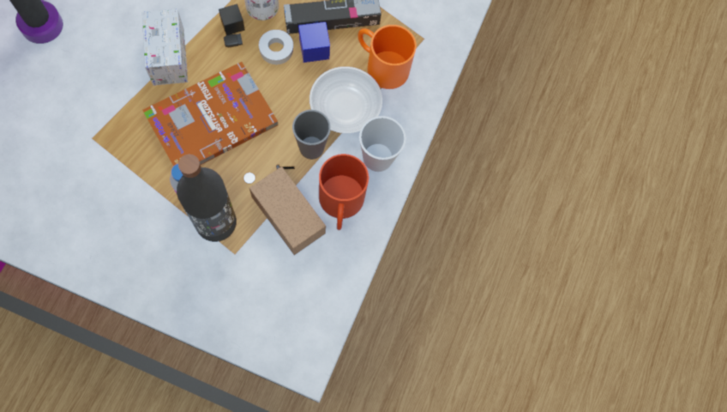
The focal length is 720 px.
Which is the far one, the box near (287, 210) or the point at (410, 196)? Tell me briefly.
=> The point at (410, 196) is the farther one.
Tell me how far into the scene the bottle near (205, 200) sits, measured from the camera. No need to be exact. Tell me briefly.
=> The bottle near (205, 200) sits about 1.1 m away.
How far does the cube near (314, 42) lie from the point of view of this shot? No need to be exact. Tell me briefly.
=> It's roughly 1.4 m from the lens.
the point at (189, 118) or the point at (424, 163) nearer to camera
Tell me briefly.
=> The point at (189, 118), by the look of it.
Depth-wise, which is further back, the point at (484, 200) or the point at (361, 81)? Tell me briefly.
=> The point at (484, 200), by depth.
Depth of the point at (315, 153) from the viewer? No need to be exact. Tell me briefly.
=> It's about 1.3 m away.
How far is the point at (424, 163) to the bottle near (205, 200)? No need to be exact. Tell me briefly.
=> Looks like 1.2 m.
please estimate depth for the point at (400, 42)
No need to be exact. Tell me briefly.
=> Close to 1.4 m.
